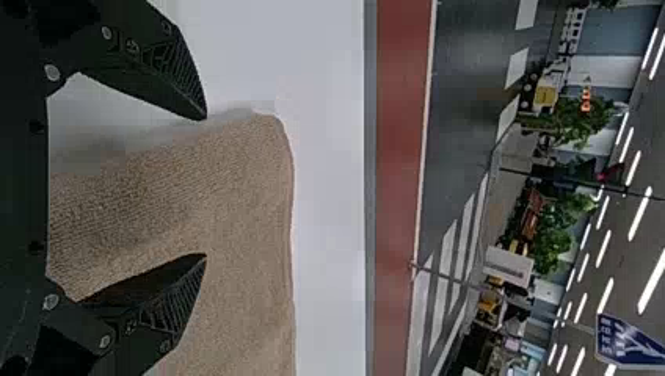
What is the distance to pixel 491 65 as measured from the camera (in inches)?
181.13

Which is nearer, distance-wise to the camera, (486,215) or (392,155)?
(392,155)

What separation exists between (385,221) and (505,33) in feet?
13.292

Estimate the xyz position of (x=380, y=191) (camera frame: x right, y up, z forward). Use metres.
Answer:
(0.341, -0.038, 2.434)

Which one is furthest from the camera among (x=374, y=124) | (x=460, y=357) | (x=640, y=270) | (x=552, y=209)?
(x=552, y=209)

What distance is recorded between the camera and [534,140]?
8.400 metres

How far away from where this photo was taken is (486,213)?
6630mm

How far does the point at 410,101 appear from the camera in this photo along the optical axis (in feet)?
8.315

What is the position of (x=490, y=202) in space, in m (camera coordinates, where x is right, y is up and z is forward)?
(3.107, -0.322, 6.681)

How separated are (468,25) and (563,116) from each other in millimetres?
5696

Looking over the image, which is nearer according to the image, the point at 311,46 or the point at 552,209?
the point at 311,46

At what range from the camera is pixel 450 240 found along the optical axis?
184.83 inches

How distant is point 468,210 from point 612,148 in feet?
30.692

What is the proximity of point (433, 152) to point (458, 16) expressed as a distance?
125.6 centimetres

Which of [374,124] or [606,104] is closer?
[374,124]

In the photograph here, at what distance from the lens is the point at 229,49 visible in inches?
9.71

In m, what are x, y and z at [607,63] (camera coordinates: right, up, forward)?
(9.488, 4.256, 11.595)

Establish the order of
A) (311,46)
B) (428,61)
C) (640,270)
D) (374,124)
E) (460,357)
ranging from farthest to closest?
(460,357) → (640,270) → (428,61) → (374,124) → (311,46)

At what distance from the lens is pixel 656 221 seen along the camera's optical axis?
19.251 ft

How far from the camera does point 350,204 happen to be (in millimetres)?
435

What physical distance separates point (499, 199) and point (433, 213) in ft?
15.245

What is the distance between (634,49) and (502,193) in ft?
27.586

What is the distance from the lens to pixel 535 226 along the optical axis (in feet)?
32.472
